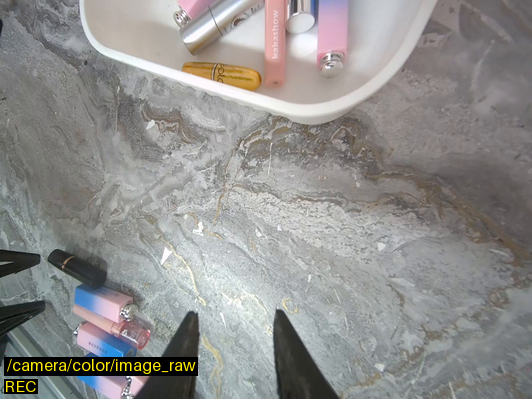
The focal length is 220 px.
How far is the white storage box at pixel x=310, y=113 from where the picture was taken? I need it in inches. Around 5.0 in.
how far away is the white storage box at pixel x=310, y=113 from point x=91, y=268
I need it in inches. About 11.2 in.
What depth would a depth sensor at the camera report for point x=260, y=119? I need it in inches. Looks like 7.9 in.
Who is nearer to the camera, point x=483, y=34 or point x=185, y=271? point x=483, y=34
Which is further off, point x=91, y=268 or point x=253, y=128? Point x=91, y=268, I'd say.
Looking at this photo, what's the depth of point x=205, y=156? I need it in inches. Roughly 8.4 in.
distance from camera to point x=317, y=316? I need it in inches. About 7.7 in from the camera.
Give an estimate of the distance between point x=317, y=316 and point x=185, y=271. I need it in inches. Best guess: 5.1 in.
